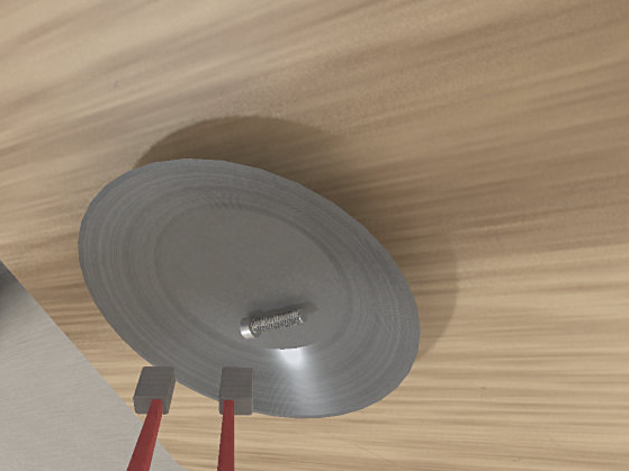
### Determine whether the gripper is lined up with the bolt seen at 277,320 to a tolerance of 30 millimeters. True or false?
False

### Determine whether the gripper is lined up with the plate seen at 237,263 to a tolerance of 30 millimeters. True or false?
True

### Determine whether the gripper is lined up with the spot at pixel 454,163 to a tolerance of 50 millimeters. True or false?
False

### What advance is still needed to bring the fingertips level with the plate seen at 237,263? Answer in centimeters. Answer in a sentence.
The approach depth from the fingertips to the plate seen at 237,263 is about 9.6 centimeters.

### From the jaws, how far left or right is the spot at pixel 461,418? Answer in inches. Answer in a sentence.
Relative to the jaws, the side-to-side position of the spot at pixel 461,418 is 5.4 inches to the right.

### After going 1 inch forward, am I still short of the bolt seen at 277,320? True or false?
True

